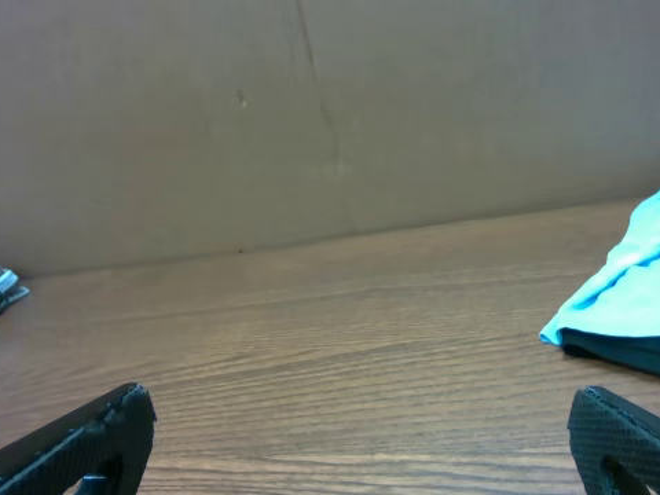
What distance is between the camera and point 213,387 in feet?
1.372

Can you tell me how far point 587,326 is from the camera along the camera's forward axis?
0.333 metres

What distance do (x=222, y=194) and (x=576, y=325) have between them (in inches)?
19.24

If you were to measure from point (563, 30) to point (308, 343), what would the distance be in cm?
43.7

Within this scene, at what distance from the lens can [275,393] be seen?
0.387 m

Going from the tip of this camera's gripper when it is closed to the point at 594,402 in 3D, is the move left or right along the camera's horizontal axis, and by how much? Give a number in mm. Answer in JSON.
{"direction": "right", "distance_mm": 45}

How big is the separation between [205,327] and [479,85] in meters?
0.427

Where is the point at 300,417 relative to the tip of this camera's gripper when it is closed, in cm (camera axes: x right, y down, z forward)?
(-2.9, 10.0, 26.1)

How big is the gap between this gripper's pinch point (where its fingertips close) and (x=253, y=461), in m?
0.271

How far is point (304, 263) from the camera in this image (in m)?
0.611

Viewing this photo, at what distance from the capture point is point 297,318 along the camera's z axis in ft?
1.602

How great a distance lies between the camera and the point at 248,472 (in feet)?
1.053

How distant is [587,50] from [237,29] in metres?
0.403

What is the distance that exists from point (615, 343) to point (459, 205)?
1.019ft

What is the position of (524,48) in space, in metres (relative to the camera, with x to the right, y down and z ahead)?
(0.221, -0.226, 0.489)

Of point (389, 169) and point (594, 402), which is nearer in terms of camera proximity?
point (594, 402)

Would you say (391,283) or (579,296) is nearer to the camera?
(579,296)

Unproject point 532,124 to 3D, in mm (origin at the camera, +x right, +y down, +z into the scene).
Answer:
(249, -151, 529)

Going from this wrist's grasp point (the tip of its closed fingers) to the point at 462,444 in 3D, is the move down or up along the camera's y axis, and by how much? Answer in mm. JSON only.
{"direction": "down", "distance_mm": 98}

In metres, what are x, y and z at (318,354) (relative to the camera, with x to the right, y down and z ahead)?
(-0.010, 0.101, 0.424)

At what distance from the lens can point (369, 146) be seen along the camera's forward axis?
1.895 feet

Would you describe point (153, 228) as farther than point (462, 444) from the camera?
Yes

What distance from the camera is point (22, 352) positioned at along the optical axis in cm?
57.3

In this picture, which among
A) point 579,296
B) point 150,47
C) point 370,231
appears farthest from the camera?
point 370,231

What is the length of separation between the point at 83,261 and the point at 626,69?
0.838 metres

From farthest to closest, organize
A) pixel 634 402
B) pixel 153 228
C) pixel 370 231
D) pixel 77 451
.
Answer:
pixel 153 228 > pixel 370 231 > pixel 634 402 > pixel 77 451

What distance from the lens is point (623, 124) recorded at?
51.2 centimetres
